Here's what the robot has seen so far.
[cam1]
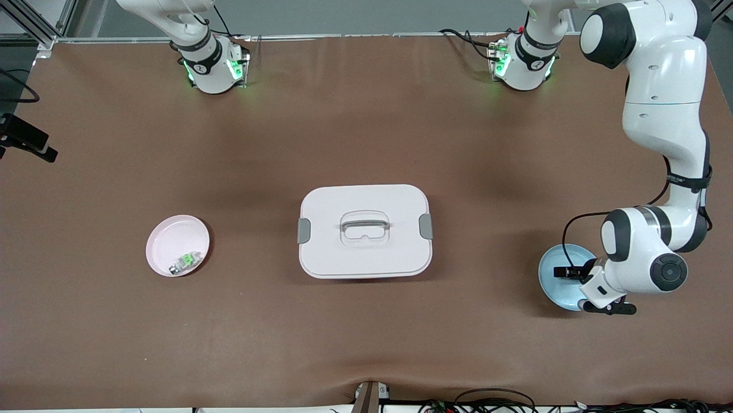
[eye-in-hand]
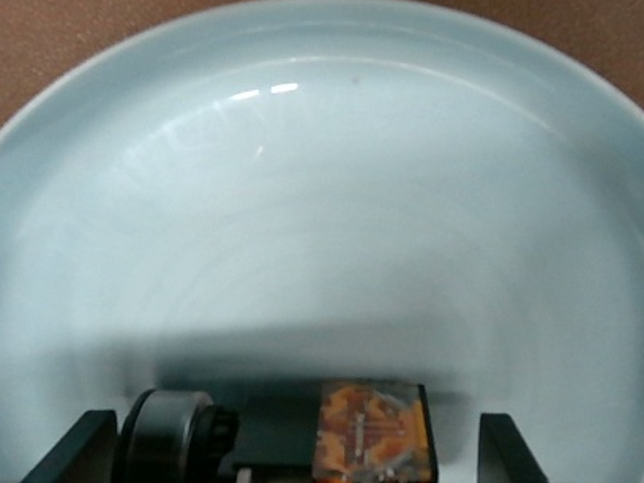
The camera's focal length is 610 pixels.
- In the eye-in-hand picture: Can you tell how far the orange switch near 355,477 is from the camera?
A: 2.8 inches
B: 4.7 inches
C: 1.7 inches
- B
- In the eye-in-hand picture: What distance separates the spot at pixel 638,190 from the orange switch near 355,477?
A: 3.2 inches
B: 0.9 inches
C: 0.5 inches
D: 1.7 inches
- A
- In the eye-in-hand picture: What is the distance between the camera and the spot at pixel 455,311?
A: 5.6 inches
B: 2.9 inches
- A
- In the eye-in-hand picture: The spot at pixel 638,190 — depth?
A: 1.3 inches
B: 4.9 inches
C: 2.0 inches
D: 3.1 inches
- B
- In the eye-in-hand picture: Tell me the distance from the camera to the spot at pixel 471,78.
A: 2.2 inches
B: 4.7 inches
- B
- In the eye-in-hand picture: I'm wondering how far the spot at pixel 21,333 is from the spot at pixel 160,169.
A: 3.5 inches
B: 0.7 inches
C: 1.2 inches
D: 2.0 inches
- D
